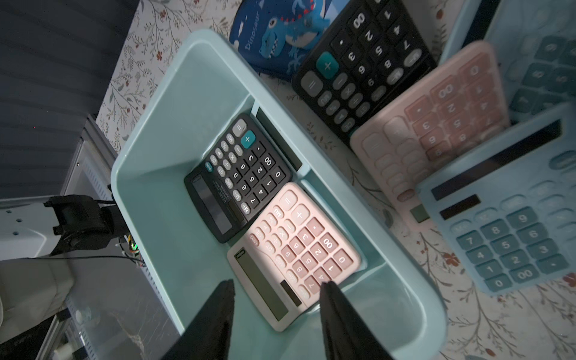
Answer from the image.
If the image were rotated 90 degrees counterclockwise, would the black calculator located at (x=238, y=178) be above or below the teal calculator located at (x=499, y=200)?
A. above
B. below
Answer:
B
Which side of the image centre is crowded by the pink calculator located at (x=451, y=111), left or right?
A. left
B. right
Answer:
B
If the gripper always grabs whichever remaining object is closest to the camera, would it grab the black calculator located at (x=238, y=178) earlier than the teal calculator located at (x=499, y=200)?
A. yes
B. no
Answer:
B
